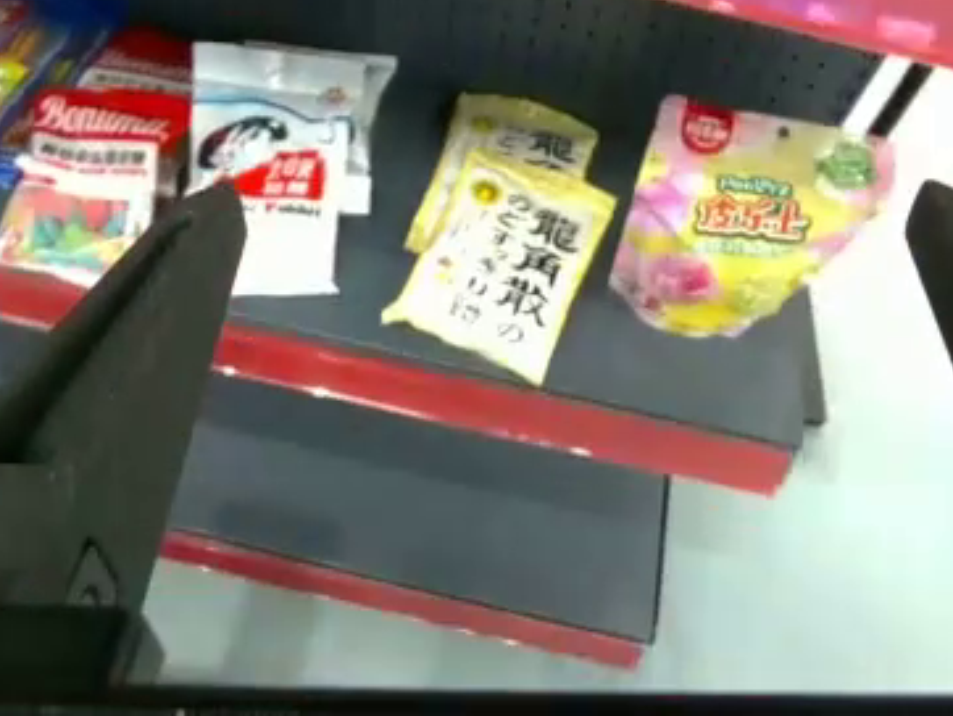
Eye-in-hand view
Does the yellow packet located at <488, 296> fit in 80 mm of space side to side?
=> no
